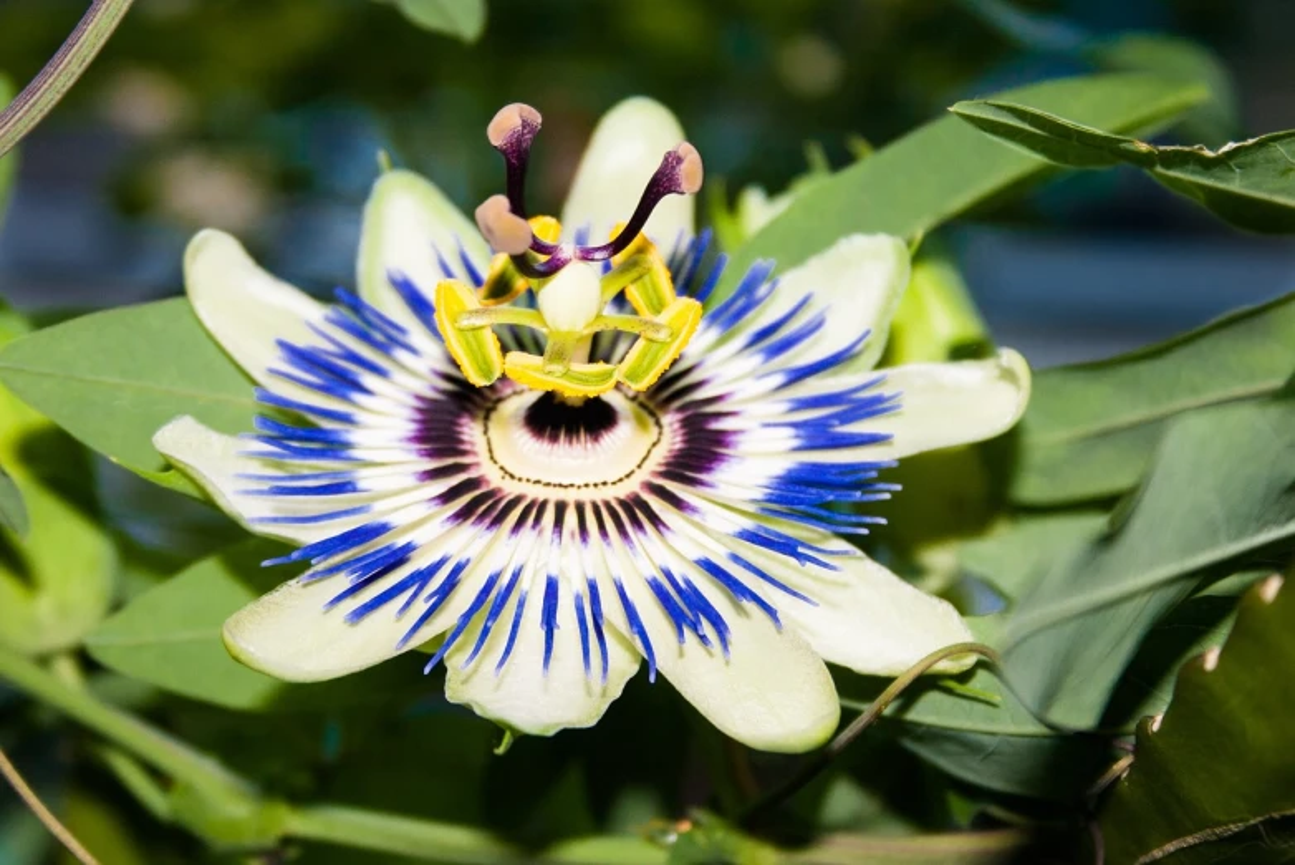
1. Set the gripper width for the yellow center of flower located at column 568, row 287: how wide is it in m? No need to be exact. Format: JSON
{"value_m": 0.03}
2. If you measured the white flower center located at column 572, row 443 with a tape, what would you get along its longest side in m? No need to be exact. Format: JSON
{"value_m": 0.02}
3. Tell me the distance from the viewpoint to the broad green leaf located at column 951, row 168. Use m. No need to be exact. Format: JSON
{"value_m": 0.22}
